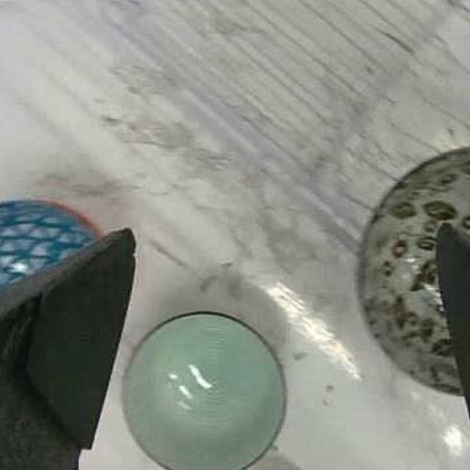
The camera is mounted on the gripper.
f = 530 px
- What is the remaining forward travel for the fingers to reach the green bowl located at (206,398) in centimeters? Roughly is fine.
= 4
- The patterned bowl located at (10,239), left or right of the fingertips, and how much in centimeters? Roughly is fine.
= left by 20
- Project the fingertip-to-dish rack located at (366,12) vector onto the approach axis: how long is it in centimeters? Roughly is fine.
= 28
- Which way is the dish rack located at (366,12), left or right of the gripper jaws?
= right
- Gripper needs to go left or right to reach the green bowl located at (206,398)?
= left
